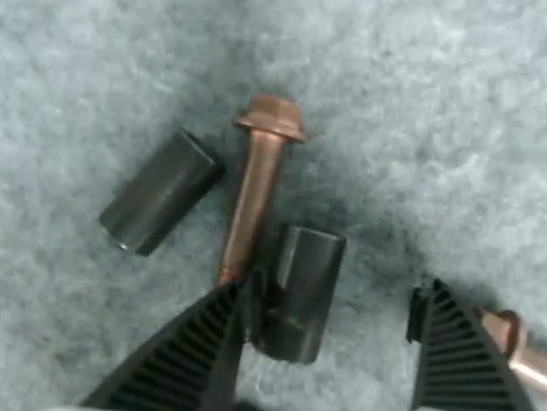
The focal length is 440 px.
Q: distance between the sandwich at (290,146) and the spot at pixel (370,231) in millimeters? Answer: I can't answer that: there isn't a sandwich in the photo.
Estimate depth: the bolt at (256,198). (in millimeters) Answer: approximately 117 millimeters
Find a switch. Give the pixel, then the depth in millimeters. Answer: I can't tell, because I don't see any switch.
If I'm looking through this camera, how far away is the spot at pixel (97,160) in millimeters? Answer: approximately 135 millimeters
